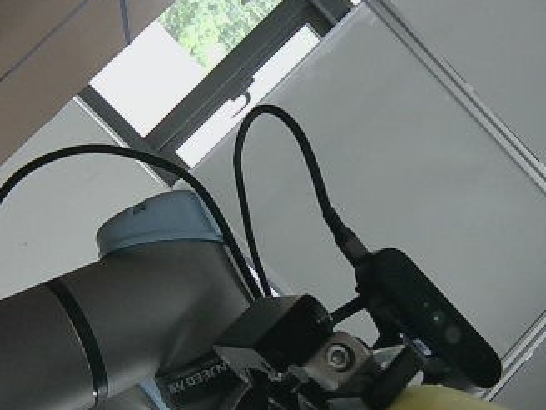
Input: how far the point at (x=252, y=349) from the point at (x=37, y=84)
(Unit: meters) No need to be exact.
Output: Roughly 0.90 meters in a straight line.
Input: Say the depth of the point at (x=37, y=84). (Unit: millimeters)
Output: It's roughly 1100 millimeters from the lens.
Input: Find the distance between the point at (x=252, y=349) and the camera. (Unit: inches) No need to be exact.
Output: The point at (x=252, y=349) sits about 11 inches away.
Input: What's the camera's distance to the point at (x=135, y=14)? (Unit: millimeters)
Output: Estimated at 1229 millimeters.
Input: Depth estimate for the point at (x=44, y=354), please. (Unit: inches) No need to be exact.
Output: The camera is 16 inches from the point at (x=44, y=354).
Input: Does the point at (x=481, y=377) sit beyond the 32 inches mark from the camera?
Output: no
